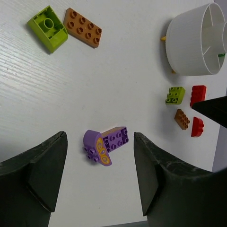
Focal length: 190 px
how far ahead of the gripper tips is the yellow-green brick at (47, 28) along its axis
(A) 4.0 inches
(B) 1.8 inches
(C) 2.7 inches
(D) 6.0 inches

(D)

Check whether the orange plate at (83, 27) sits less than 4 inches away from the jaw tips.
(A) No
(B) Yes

(A)

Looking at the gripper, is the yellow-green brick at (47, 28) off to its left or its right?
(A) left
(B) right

(A)

